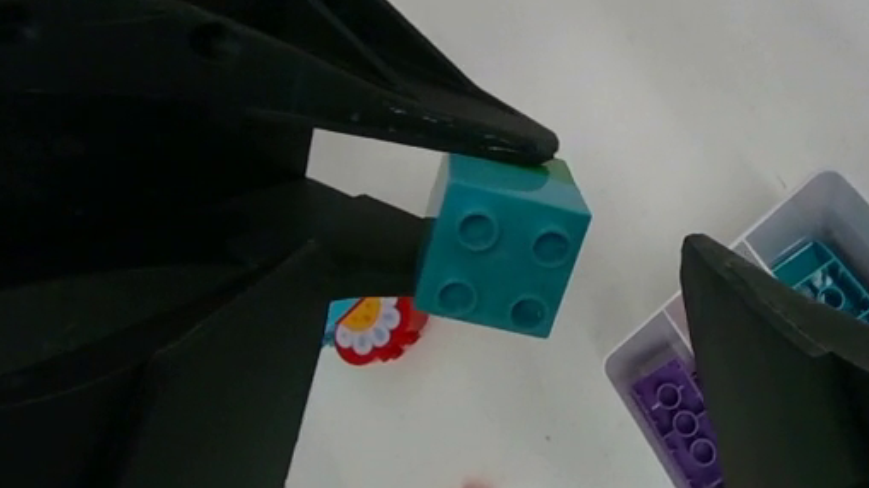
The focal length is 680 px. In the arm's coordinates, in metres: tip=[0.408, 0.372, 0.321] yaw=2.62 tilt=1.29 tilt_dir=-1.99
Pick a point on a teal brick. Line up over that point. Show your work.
Teal brick: at (509, 232)
Going straight down, the gripper lands at: (505, 252)
Error right in the image ≈ 0.004 m
Error up in the image ≈ 0.001 m
Image right, in the arm's axes = (cos(yaw), sin(yaw)) = (cos(2.62), sin(2.62)) = (-0.867, 0.498)
Image up, in the arm's axes = (-sin(yaw), cos(yaw)) = (-0.498, -0.867)
Move = error right × image right + error up × image up = 0.004 × (-0.867, 0.498) + 0.001 × (-0.498, -0.867) = (-0.004, 0.001) m
Goal = tip + move = (0.408, 0.372) + (-0.004, 0.001) = (0.404, 0.373) m
Length of the move = √((-0.004)² + 0.001²) = 0.004 m
Lined up before moving (within 0.02 m)? 0.004 < 0.02, so yes
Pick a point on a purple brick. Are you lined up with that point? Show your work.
Purple brick: at (668, 395)
Going straight down, the gripper lands at: (505, 252)
Error right in the image ≈ -0.006 m (measured parallel to the ground, though from here the point appears right of the landing spot)
Error up in the image ≈ -0.013 m
Image right, in the arm's axes = (cos(yaw), sin(yaw)) = (cos(2.62), sin(2.62)) = (-0.867, 0.498)
Image up, in the arm's axes = (-sin(yaw), cos(yaw)) = (-0.498, -0.867)
Move = error right × image right + error up × image up = -0.006 × (-0.867, 0.498) + (-0.013) × (-0.498, -0.867) = (0.012, 0.008) m
Goal = tip + move = (0.408, 0.372) + (0.012, 0.008) = (0.420, 0.380) m
Length of the move = √(0.012² + 0.008²) = 0.014 m
Lined up (within 0.02 m)? 0.014 < 0.02, so yes
